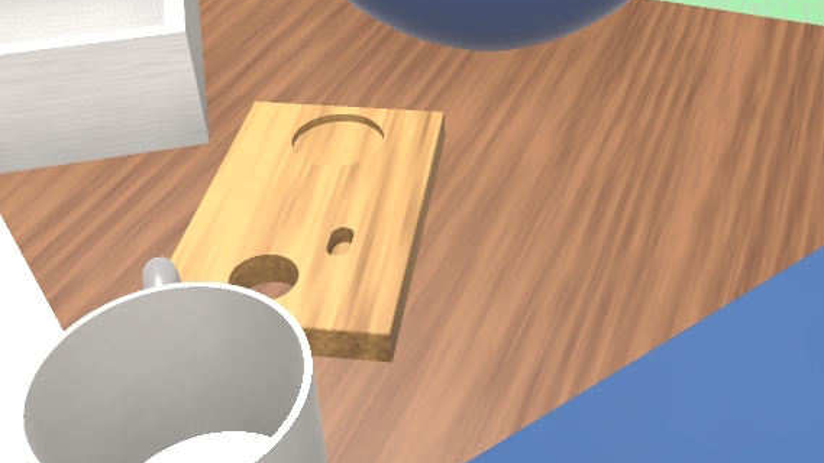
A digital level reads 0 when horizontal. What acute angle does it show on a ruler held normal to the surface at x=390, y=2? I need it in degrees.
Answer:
27
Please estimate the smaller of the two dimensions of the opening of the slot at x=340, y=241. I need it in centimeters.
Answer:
0.9
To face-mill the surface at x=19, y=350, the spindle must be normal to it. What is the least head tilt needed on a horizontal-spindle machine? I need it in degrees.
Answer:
42
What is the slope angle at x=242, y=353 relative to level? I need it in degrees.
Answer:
89
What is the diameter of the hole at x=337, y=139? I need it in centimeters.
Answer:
4.0
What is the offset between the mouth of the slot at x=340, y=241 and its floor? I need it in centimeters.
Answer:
0.8
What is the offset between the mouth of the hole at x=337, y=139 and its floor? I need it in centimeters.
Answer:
0.4
